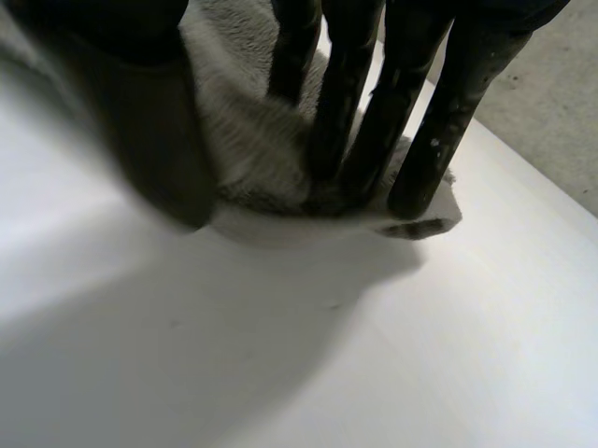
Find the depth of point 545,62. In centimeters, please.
Roughly 52.2 centimeters.
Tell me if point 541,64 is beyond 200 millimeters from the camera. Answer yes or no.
Yes
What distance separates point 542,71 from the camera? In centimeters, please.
Its depth is about 52.7 centimeters.
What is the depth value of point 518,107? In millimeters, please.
About 556 millimeters from the camera.
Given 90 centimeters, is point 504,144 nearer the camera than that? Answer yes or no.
Yes
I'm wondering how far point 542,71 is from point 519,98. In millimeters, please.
Looks like 43 millimeters.
